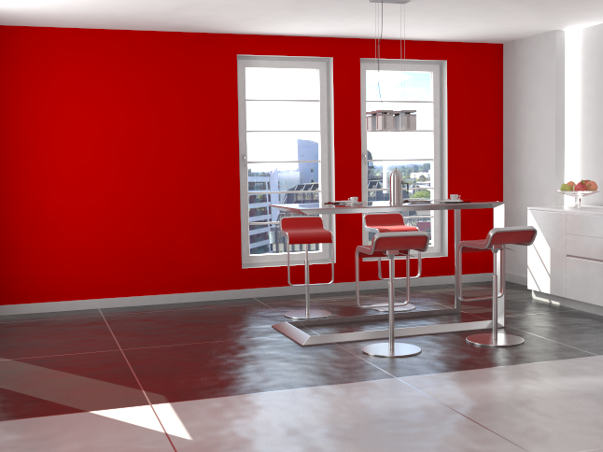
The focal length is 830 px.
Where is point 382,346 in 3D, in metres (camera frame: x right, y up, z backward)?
(0.58, -0.86, -5.93)

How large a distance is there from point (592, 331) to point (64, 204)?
4728 millimetres

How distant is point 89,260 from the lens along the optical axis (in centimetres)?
777

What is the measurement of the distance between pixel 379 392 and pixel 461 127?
4794mm

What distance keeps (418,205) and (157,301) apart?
2.99m

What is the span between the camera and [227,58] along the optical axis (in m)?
8.06

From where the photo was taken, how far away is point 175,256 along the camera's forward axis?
8.03 m

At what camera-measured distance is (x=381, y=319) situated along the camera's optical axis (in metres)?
6.99

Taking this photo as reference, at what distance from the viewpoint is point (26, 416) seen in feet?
14.6

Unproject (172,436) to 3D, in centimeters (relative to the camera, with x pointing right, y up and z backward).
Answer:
(-63, -103, -406)

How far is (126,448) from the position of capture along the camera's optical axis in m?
3.90

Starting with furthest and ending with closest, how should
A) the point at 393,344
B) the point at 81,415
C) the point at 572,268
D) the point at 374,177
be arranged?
the point at 374,177
the point at 572,268
the point at 393,344
the point at 81,415

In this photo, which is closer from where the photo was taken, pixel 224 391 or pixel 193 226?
pixel 224 391

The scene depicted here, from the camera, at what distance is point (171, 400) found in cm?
470

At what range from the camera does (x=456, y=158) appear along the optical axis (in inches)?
351

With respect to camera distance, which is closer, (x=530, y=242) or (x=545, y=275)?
(x=530, y=242)

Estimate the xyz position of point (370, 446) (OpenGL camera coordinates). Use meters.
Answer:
(0.32, -1.03, -3.86)

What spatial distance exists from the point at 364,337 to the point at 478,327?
3.18 feet

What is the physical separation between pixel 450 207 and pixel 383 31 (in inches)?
96.2

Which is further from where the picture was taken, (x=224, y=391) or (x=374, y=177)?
(x=374, y=177)

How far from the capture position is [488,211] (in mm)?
9088

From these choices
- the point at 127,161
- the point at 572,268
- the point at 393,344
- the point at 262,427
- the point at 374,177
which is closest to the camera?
the point at 262,427

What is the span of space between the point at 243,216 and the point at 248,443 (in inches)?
179
